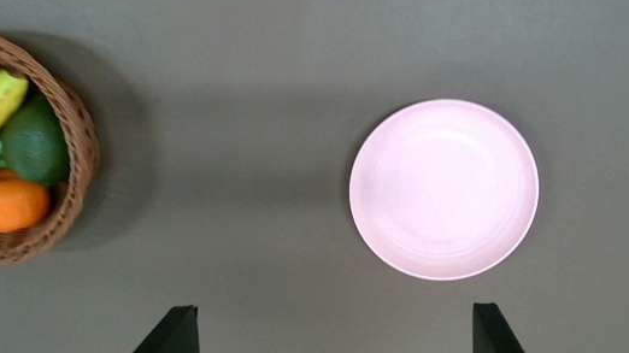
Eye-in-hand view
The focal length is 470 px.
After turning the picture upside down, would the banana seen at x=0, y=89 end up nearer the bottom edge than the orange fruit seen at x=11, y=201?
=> yes
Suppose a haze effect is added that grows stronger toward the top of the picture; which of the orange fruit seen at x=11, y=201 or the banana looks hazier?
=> the banana
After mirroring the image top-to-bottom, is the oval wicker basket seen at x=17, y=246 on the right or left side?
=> left
